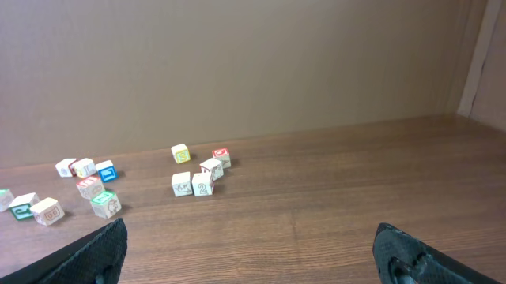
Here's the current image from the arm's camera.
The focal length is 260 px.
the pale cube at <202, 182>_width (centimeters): 4
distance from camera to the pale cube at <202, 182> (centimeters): 43
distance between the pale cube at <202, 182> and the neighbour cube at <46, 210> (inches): 10
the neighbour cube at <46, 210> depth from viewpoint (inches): 16
